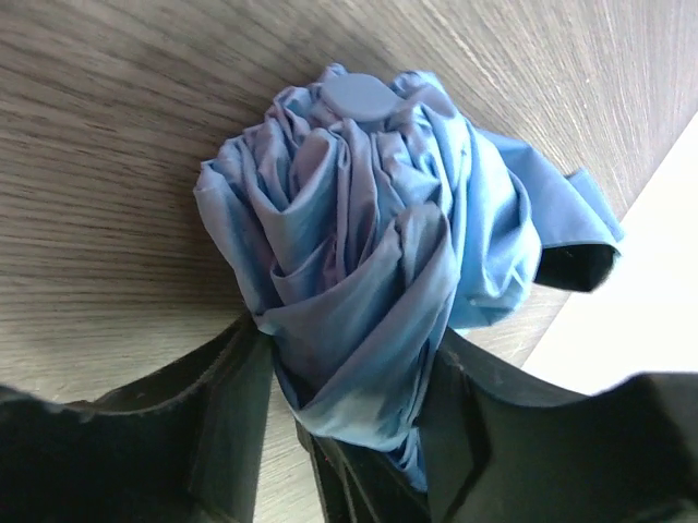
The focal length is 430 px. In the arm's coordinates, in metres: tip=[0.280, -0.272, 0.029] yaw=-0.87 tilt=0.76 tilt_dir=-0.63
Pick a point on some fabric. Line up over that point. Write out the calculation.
Fabric: pixel (374, 234)
Where the gripper would land: (303, 286)
Gap right in the image ≈ -0.013 m, ignoring height (the point only appears right of the landing spot because of the viewpoint)
Gap up in the image ≈ 0.056 m
Image right, in the arm's axes = (cos(yaw), sin(yaw)) = (cos(-0.87), sin(-0.87)) = (0.645, -0.764)
Image up, in the arm's axes = (-sin(yaw), cos(yaw)) = (0.764, 0.645)
Move = gap right · image right + gap up · image up = -0.013 · (0.645, -0.764) + 0.056 · (0.764, 0.645) = (0.034, 0.046) m
New position = tip + move = (0.280, -0.272) + (0.034, 0.046) = (0.314, -0.226) m
Length of the move = √(0.034² + 0.046²) = 0.057 m
Already lined up (within 0.02 m)? 0.057 ≥ 0.02, so no
